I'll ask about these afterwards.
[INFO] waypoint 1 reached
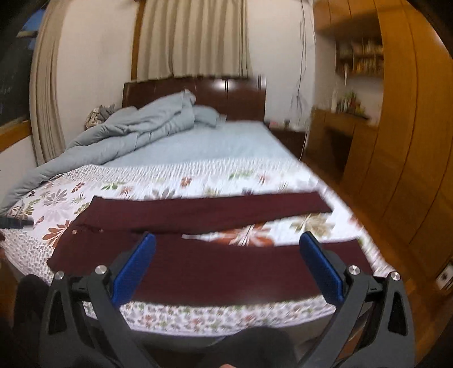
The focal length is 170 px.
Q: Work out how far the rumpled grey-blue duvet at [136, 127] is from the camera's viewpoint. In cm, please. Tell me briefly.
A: I'd estimate 113.8 cm.
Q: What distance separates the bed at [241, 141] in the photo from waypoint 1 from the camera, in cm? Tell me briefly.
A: The camera is 121.9 cm from the bed at [241, 141] in the photo from waypoint 1.
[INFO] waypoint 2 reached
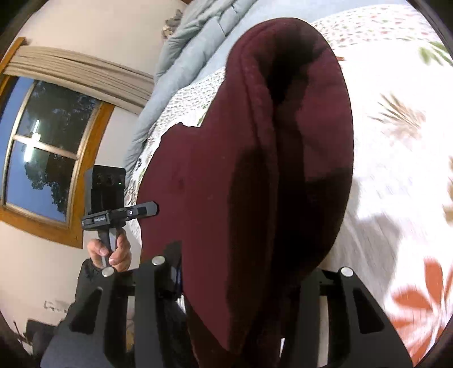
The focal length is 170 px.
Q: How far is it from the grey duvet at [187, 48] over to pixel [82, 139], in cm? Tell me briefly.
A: roughly 131.8 cm
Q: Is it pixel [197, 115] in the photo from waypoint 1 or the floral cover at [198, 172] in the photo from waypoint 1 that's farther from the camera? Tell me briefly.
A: pixel [197, 115] in the photo from waypoint 1
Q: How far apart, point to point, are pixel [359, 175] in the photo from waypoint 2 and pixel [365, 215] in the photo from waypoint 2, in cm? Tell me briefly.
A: roughly 4.4 cm
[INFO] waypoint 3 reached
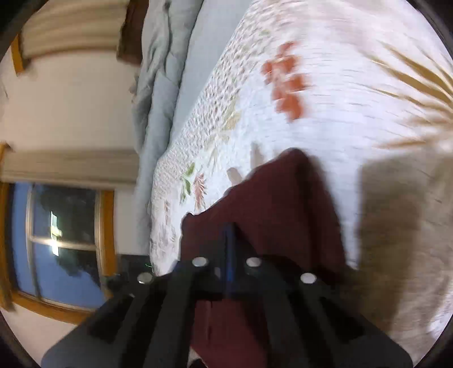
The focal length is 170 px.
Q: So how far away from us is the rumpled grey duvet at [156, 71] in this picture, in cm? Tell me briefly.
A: Around 65.7 cm.
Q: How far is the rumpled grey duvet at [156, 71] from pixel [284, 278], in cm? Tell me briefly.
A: I'd say 92.0 cm.
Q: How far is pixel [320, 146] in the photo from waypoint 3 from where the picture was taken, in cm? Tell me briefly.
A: I'd say 9.7 cm.
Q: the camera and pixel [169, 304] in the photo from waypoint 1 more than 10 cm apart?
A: yes
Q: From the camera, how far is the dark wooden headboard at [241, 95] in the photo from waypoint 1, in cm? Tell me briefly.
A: That's 183.7 cm.
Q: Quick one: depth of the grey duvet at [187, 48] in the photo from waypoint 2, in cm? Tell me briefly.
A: Estimated at 68.6 cm.
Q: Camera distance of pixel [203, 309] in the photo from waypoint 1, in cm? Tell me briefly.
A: 26.9 cm or so.
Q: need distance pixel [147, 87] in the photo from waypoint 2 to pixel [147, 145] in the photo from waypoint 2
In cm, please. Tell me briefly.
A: roughly 91.1 cm
